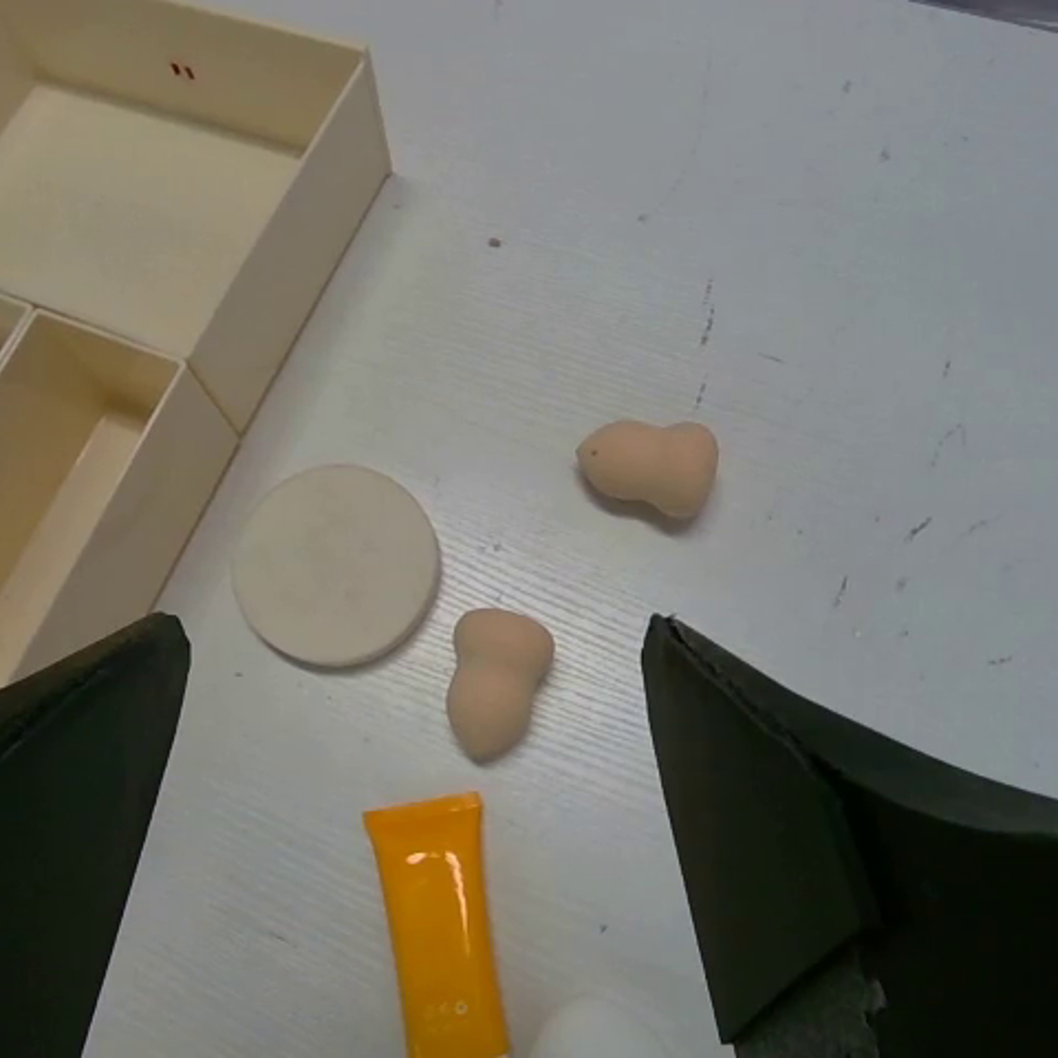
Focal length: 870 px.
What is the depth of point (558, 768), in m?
0.341
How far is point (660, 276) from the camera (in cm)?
41.0
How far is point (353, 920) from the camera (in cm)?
33.0
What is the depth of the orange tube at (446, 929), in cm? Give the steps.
Physical size ~ 3.6 cm
Edge pixels: (391, 936), (487, 925)
Size in the image = sqrt((487 - 391)**2 + (936 - 925)**2) = 97 px
Depth = focal length * physical size / size in the image = 870 * 3.6 / 97 = 32.3 cm
